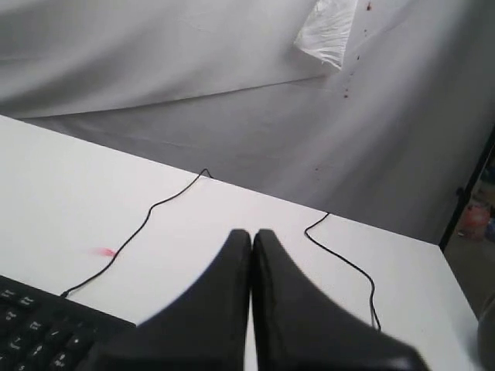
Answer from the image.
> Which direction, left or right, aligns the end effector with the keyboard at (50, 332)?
left
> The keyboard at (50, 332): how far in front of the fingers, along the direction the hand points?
roughly 14.7 cm
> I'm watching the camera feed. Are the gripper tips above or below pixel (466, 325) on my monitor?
above
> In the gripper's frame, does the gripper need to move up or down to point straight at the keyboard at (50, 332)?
down
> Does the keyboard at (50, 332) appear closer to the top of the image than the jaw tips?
no
